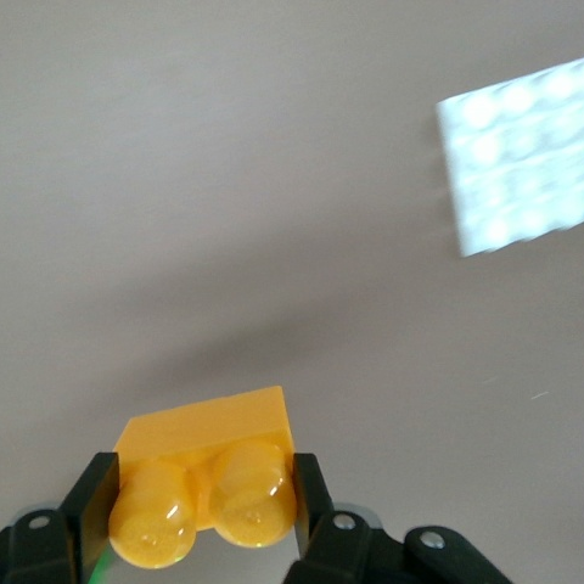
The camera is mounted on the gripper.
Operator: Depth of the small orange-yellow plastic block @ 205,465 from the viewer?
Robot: 143 millimeters
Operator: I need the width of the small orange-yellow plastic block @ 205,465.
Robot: 51 millimeters
